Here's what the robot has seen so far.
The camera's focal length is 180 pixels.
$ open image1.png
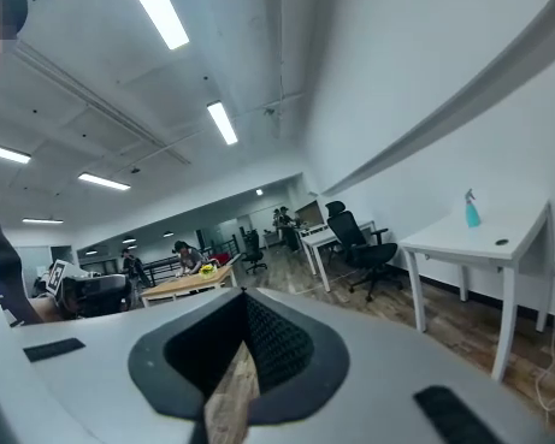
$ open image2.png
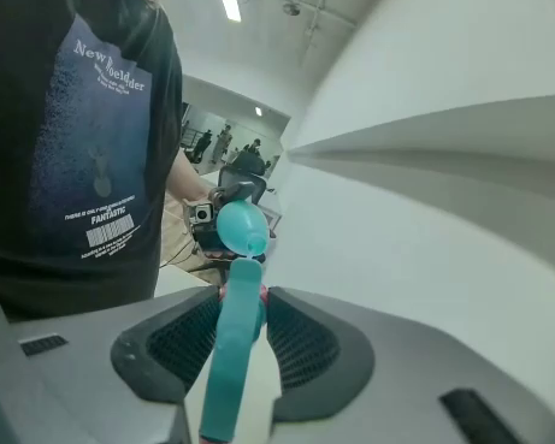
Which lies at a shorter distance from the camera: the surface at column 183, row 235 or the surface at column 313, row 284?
the surface at column 313, row 284

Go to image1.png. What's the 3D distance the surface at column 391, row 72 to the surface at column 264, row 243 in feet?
16.8 ft

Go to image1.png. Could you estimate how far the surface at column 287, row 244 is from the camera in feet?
19.0 ft

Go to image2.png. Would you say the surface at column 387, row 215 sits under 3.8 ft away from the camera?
yes

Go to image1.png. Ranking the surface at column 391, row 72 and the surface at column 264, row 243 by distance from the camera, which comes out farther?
the surface at column 264, row 243

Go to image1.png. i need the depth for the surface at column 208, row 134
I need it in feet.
10.9 ft

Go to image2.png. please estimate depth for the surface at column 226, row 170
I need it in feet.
4.9 ft

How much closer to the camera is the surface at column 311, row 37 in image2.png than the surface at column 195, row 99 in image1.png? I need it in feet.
1.6 ft

